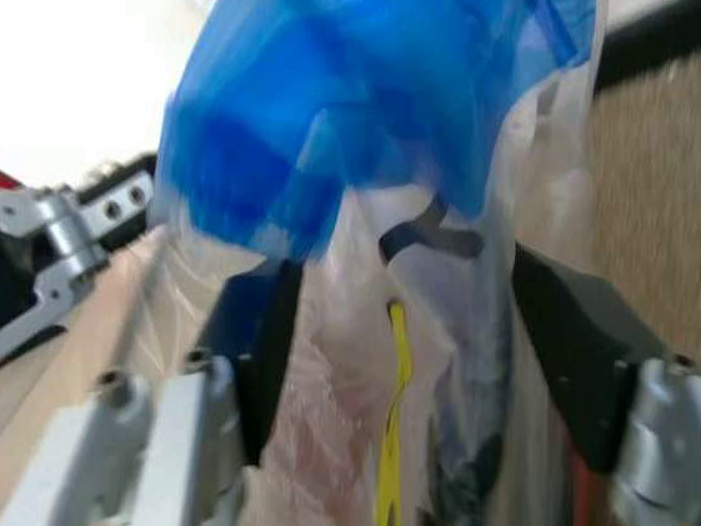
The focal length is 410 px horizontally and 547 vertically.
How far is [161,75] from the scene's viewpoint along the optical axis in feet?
1.600

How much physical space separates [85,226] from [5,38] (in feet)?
1.501

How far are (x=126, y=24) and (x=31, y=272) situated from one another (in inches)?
13.56

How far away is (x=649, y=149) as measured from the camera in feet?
1.063

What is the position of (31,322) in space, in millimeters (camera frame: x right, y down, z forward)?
(-132, 19, 170)

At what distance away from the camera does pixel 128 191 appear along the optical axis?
0.188m

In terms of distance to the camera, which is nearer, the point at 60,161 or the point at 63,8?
the point at 63,8

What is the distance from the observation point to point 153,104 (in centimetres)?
53.3

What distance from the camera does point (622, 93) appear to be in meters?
0.350

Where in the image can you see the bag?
(379, 150)

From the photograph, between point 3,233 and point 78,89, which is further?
point 78,89

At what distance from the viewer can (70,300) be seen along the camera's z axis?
0.175m

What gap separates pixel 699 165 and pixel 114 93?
0.624 meters

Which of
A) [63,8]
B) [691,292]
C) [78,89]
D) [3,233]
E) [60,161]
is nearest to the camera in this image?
[3,233]

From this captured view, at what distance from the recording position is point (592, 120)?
36.3cm

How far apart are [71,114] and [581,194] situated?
0.649m

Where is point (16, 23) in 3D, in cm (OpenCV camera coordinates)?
(-37.5, -20.3, 46.3)

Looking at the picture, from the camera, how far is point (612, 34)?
343 millimetres
